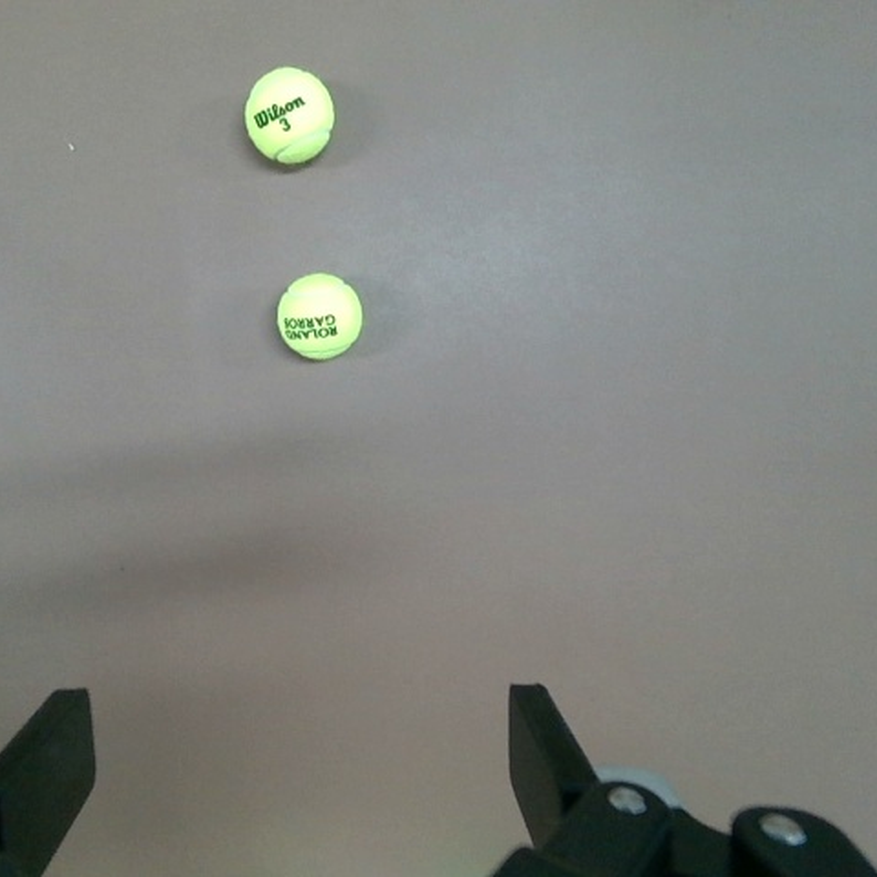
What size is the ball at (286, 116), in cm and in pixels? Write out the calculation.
Physical size: about 6.7 cm
Opposite edges: (245, 116), (333, 116)
Size in the image = 333 - 245 = 88 px
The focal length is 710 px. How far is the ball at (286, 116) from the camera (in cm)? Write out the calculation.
Depth = focal length * physical size / size in the image = 710 * 6.7 / 88 = 54.1 cm
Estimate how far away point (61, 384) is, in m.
0.614
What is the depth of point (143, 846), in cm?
67.4
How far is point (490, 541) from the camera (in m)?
0.634
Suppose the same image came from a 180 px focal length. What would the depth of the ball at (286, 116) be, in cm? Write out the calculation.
Depth = focal length * physical size / size in the image = 180 * 6.7 / 88 = 13.7 cm
